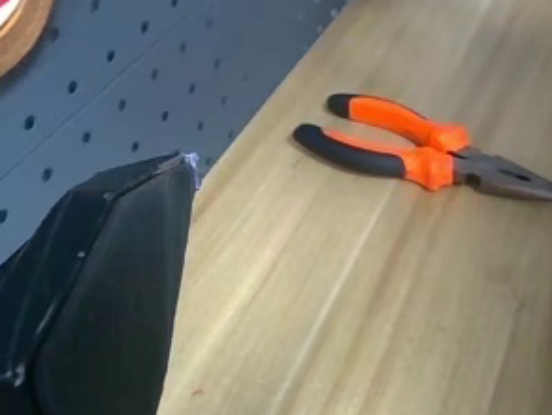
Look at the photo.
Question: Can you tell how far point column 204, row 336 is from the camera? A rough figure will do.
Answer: 340 millimeters

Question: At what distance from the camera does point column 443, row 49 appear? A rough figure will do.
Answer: 483 millimeters

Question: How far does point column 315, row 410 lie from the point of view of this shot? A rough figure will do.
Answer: 310 millimeters

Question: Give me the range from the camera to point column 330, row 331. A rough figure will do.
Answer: 336 millimeters

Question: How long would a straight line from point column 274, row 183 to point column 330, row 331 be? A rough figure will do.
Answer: 99 millimeters

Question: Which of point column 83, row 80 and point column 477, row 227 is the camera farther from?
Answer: point column 477, row 227

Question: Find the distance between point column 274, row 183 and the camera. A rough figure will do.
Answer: 405 millimeters

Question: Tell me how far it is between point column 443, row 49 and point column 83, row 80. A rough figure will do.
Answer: 264 millimeters

